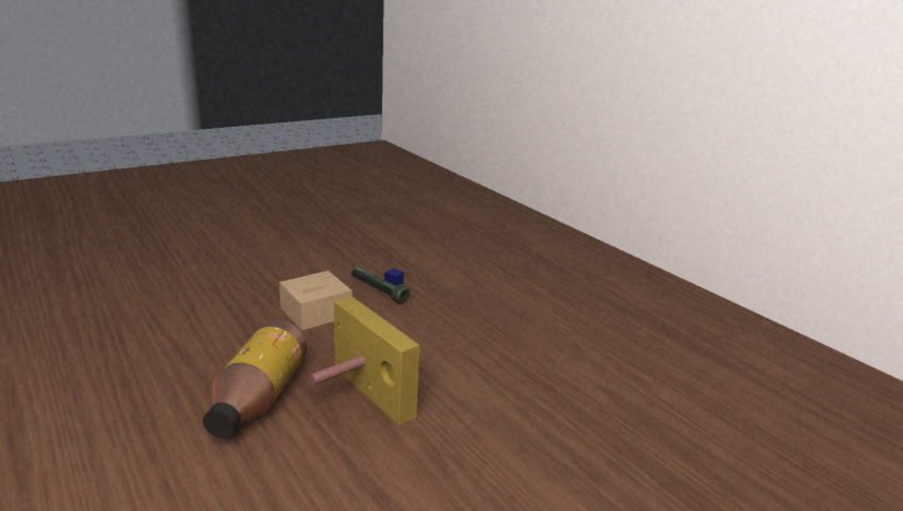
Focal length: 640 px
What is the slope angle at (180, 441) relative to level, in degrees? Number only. 0
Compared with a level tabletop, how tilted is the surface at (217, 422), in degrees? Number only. 90
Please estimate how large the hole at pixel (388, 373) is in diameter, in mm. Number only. 26
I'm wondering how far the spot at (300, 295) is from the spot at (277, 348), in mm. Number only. 146
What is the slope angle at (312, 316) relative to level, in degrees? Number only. 90
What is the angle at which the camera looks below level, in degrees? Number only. 24
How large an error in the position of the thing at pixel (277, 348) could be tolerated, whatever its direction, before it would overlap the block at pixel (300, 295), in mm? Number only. 77
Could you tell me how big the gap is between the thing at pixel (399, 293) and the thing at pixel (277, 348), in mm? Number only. 176
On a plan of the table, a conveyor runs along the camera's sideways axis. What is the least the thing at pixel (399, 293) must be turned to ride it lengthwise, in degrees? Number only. 42
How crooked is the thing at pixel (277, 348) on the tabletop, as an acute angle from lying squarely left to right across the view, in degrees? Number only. 80
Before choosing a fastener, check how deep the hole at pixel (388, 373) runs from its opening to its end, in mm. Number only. 7
